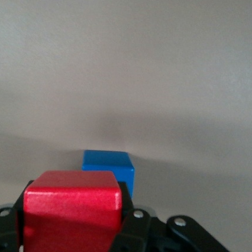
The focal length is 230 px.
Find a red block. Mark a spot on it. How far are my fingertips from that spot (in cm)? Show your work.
Where the fingertips would meet: pixel (79, 194), depth ≈ 16.4 cm
Red block: pixel (72, 207), depth ≈ 12.2 cm
Forward = object depth − fingertip depth = 12.2 − 16.4 = -4.2 cm
Right of the fingertips ≈ -0.1 cm
Down from the fingertips ≈ -0.8 cm
Straight-line distance = √(forward² + right² + down²) = √((-4.2)² + (-0.1)² + (-0.8)²) = 4.3 cm
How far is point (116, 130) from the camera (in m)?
0.257
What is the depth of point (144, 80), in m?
0.249
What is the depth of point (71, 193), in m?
0.122
